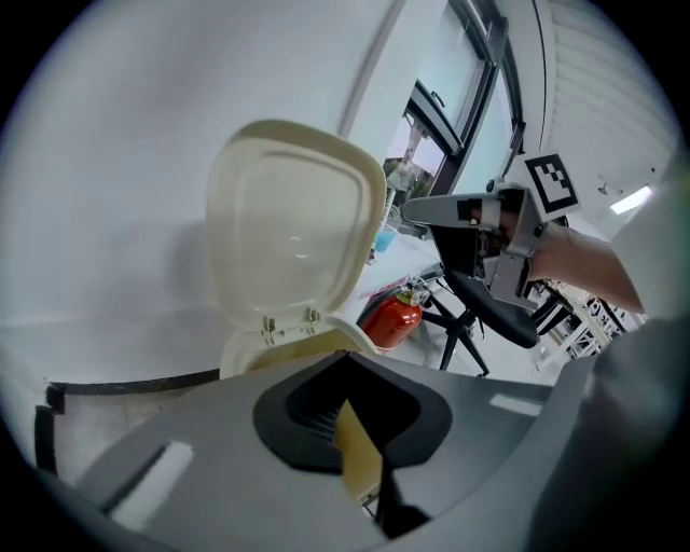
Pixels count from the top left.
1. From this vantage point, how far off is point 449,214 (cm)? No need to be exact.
14 centimetres.
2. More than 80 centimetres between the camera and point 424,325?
Yes.
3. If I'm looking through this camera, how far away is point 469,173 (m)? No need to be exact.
1.08 metres.
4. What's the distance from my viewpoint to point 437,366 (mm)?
748 millimetres.
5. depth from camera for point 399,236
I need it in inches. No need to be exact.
36 inches.
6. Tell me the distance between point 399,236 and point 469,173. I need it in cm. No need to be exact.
104 centimetres.
